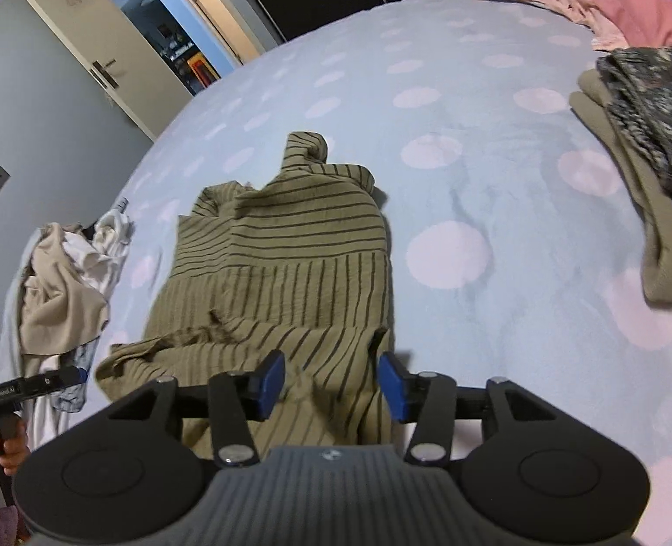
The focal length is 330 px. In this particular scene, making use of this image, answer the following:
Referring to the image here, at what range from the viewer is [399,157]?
0.32m

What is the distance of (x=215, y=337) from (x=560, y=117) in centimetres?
41.3

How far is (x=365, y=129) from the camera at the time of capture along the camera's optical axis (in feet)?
1.27

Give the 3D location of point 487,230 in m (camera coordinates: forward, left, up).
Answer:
(0.232, -0.117, 0.033)

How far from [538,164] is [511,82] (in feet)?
0.58

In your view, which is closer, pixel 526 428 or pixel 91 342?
pixel 526 428

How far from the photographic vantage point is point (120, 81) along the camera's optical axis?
140.2cm

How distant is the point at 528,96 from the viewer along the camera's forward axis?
0.30 metres

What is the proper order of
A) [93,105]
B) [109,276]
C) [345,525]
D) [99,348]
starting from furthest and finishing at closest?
[93,105] → [109,276] → [99,348] → [345,525]

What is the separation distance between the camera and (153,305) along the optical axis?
0.36 metres

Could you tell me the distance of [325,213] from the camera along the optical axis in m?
0.28

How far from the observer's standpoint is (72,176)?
3.926ft

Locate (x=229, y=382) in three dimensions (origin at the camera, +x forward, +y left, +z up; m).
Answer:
(0.085, 0.030, -0.031)

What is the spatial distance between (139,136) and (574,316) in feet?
7.03

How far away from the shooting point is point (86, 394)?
0.37 metres

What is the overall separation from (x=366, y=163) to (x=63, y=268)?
54.5 cm

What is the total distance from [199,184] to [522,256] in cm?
52.4

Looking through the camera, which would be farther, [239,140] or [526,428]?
[239,140]

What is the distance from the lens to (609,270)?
0.17m

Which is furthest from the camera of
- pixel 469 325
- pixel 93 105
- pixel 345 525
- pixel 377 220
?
pixel 93 105

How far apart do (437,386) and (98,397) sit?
1.575ft

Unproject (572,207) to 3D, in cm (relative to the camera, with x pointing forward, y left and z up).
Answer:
(20.5, -18.7, 5.4)
